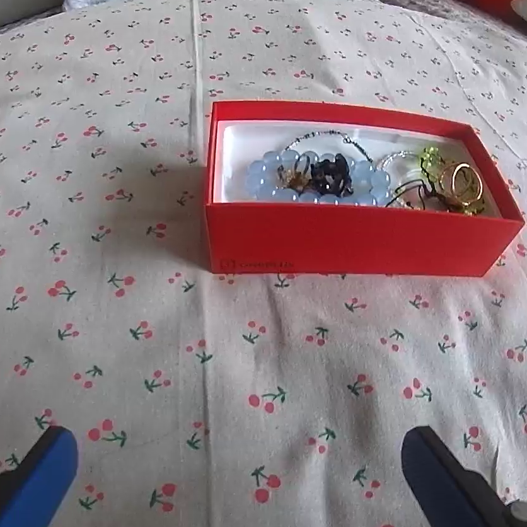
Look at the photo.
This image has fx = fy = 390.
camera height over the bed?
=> about 17.6 cm
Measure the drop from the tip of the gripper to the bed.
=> about 4.4 cm
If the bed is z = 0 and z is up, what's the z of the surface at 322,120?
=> about 3.7 cm
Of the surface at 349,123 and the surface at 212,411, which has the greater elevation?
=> the surface at 349,123
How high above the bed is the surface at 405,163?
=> about 2.8 cm
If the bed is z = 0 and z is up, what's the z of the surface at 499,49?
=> about 3.7 cm
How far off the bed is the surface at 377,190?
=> about 3.5 cm
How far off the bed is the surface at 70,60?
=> about 1.7 cm
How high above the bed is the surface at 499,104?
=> about 0.0 cm
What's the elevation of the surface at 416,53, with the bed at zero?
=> about 1.7 cm
